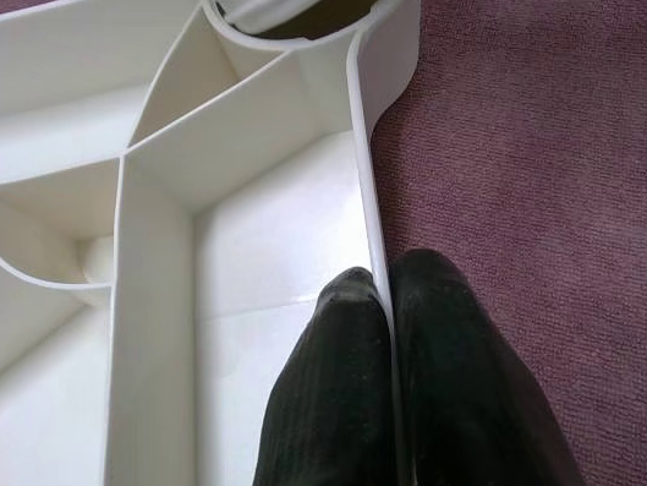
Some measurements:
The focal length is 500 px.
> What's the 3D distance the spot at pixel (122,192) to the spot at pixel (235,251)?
around 0.035m
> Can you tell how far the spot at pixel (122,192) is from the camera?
around 0.130m
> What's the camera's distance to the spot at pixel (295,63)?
around 0.125m
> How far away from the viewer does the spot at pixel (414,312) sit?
around 0.073m
